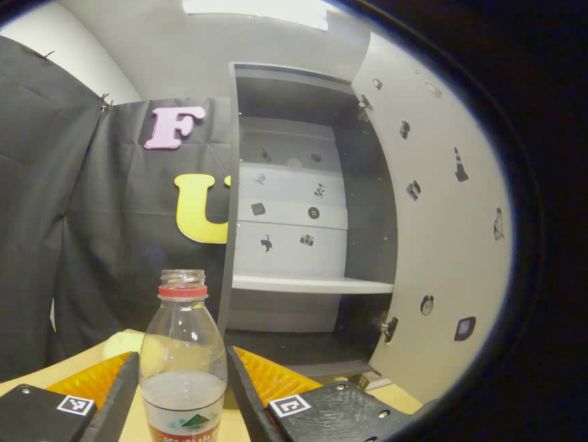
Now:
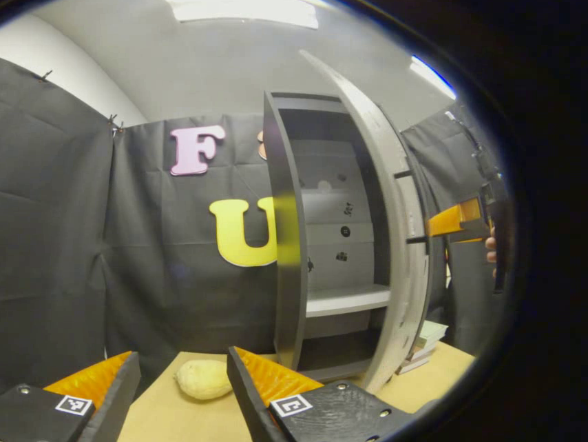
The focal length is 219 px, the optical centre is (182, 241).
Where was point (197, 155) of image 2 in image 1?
[173, 132]
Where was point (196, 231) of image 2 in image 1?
[158, 202]
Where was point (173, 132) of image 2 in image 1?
[155, 110]
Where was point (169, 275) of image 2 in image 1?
[124, 243]
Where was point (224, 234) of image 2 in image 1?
[184, 206]
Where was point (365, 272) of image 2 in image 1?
[334, 261]
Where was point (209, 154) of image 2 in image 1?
[185, 131]
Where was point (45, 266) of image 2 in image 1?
[6, 219]
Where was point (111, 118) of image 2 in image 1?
[103, 96]
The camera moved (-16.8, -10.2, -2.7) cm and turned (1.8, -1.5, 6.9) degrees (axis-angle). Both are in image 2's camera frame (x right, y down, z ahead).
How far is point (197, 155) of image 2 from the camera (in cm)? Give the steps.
In image 1: (173, 132)
Lens distortion: too large to triangulate
Depth: about 106.6 cm
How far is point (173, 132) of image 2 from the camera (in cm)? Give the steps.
In image 1: (155, 110)
Lens distortion: too large to triangulate
Depth: about 112.7 cm
